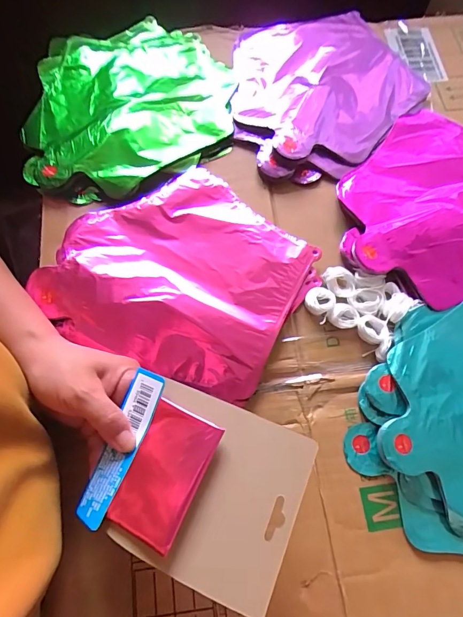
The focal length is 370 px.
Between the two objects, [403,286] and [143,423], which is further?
[403,286]

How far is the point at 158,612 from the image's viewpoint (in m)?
0.29

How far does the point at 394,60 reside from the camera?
484 millimetres

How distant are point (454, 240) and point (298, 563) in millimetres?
336

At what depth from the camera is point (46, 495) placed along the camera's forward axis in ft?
0.88

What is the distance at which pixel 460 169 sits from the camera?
0.42 m

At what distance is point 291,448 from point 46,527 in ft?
0.57

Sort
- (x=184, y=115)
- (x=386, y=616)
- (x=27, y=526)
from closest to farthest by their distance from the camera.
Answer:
(x=27, y=526) → (x=386, y=616) → (x=184, y=115)

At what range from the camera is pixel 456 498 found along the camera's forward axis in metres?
0.30

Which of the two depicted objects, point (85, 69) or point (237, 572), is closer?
point (237, 572)

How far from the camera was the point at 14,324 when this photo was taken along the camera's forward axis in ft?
1.01

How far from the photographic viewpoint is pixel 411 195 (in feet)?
1.31

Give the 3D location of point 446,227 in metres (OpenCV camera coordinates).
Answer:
(0.223, -0.084, 0.387)

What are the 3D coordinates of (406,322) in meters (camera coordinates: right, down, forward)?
(0.165, 0.013, 0.353)

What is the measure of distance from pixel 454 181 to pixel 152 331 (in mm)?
361

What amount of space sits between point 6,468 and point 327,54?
55.9cm

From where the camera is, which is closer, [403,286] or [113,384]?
[113,384]

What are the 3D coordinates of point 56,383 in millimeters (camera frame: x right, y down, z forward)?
(-130, 56, 279)

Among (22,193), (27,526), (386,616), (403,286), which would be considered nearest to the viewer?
(27,526)

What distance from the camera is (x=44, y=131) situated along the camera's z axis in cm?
43.6

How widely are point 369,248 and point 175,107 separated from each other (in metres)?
0.28

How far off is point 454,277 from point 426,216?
0.07 meters

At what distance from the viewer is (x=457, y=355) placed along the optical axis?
34.4cm
